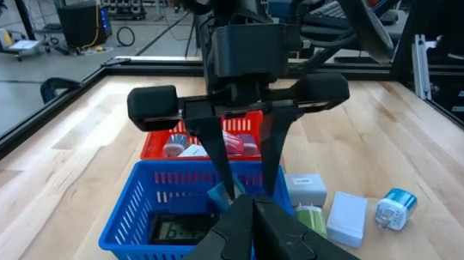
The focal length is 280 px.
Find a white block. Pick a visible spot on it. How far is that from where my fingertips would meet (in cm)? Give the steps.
Where the fingertips would meet: pixel (252, 204), depth ≈ 11.0 cm
White block: pixel (347, 214), depth ≈ 28.9 cm
Ahead = object depth − fingertip depth = 28.9 − 11.0 = 17.9 cm
Right of the fingertips ≈ 11.6 cm
Down from the fingertips ≈ 4.1 cm
Total distance = √(ahead² + right² + down²) = √(17.9² + 11.6² + 4.1²) = 21.7 cm
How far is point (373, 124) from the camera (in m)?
0.48
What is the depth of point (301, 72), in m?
0.68
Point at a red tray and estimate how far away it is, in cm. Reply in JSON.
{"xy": [236, 126], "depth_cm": 39.9}
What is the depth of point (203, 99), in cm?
23.2
